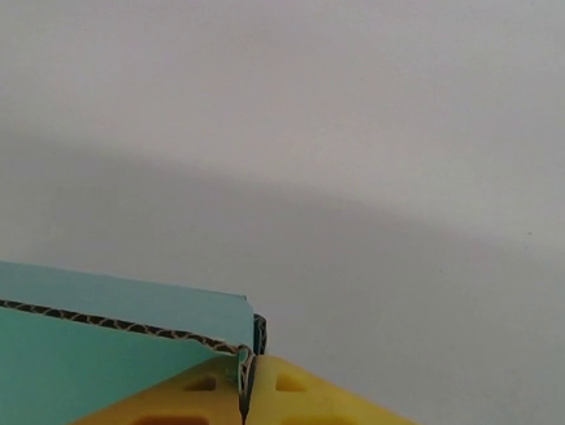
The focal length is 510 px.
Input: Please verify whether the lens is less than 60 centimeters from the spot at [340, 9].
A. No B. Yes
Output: B. Yes
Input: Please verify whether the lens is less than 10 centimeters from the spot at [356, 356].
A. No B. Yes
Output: A. No
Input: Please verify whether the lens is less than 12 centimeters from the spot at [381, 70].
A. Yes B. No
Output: B. No
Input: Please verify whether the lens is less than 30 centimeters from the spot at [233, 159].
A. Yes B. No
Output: A. Yes
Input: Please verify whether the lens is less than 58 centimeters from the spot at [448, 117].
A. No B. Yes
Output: B. Yes
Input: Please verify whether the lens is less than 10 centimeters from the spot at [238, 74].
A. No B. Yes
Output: A. No
